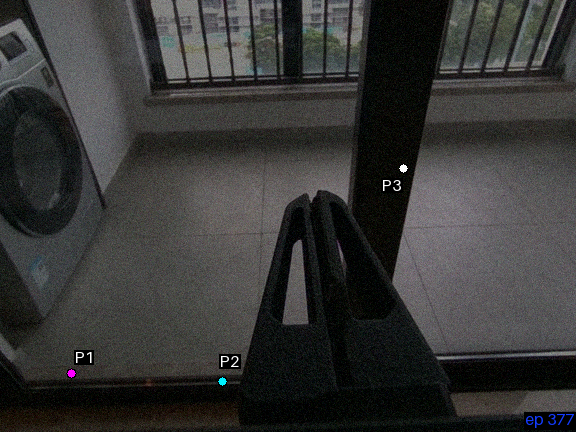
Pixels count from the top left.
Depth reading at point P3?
60.0 cm
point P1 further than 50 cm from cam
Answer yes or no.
yes
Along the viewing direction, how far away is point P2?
105.9 cm
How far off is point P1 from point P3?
120.6 cm
